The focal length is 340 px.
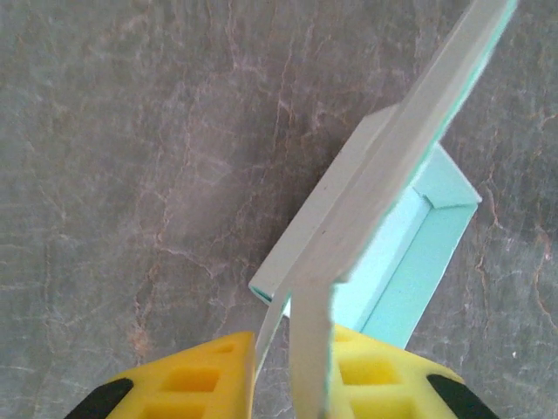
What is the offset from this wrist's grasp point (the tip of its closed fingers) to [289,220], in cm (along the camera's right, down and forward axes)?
(0.9, -2.7, 16.3)

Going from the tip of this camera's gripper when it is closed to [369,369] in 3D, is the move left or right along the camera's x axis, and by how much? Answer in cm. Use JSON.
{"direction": "right", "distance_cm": 1.9}

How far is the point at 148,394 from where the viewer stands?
2.37 inches

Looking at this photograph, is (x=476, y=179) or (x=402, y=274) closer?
(x=402, y=274)

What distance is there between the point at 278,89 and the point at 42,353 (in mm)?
238

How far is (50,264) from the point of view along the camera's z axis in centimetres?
21.1

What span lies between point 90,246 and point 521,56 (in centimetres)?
42.7

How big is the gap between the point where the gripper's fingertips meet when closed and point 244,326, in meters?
0.153

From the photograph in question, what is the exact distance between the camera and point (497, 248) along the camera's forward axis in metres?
0.306

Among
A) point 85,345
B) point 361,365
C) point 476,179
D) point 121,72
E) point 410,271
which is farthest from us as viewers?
point 476,179

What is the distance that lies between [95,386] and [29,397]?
0.115 feet

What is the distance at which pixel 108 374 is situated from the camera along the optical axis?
21.3 centimetres

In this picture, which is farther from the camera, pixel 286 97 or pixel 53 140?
pixel 286 97

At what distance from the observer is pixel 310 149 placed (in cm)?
26.8

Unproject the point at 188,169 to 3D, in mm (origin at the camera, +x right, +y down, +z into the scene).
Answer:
(-60, -28, 241)

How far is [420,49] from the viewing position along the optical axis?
1.015 ft

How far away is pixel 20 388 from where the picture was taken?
7.86 inches

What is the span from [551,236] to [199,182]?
0.331 m

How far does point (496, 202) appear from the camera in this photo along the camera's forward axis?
312 millimetres

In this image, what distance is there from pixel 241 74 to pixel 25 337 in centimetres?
22.5

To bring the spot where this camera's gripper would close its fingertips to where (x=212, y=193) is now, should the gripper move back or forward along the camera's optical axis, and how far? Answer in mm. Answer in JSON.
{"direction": "forward", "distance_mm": 150}

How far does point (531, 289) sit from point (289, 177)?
0.249 m

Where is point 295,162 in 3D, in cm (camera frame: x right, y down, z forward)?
(1.6, -3.6, 26.3)

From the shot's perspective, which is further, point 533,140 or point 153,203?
point 533,140

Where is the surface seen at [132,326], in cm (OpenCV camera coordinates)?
(-9.1, 7.5, 22.0)

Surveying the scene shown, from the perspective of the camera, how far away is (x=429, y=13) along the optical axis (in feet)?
1.042

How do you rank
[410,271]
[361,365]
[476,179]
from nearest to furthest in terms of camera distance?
[361,365] < [410,271] < [476,179]
